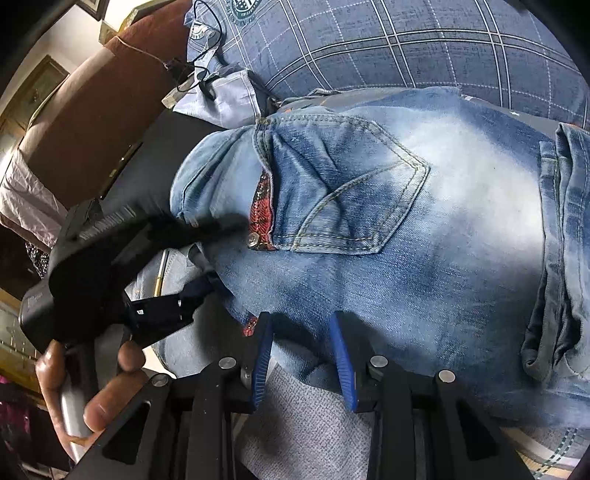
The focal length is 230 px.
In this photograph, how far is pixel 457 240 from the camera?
9.4 cm

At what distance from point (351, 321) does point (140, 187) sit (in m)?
0.44

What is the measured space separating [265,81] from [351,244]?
0.46m

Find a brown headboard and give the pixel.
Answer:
[92, 103]

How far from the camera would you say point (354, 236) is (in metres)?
0.12

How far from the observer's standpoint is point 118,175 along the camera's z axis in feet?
1.17

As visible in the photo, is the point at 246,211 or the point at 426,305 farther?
the point at 246,211

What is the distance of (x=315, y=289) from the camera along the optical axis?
0.12 meters

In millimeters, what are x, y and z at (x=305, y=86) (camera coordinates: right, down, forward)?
(20, -334, 343)

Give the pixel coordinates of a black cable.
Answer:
(207, 52)

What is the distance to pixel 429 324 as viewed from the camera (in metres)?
0.09

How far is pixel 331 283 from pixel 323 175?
6.5 cm

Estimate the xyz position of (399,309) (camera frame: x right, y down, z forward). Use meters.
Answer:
(0.050, 0.023, 0.098)

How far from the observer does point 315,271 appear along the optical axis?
0.12 m

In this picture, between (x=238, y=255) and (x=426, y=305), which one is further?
(x=238, y=255)

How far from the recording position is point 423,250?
101 millimetres

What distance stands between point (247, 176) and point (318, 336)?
0.11 meters

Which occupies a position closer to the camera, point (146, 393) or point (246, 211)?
point (146, 393)

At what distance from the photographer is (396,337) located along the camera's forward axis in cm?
9.6
